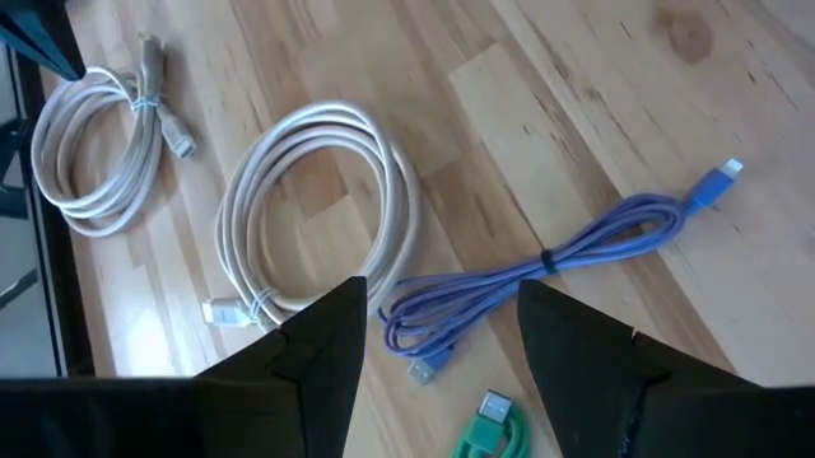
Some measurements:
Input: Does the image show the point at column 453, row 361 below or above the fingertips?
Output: below
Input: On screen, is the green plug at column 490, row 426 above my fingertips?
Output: no
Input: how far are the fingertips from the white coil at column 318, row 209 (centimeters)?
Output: 18.2
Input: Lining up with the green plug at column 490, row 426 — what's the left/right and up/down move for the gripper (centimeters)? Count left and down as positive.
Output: (-2.9, +10.0)
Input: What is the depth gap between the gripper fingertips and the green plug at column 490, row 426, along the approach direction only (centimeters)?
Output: 5.8
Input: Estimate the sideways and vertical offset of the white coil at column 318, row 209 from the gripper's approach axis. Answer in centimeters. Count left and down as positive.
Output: (+7.1, +2.3)
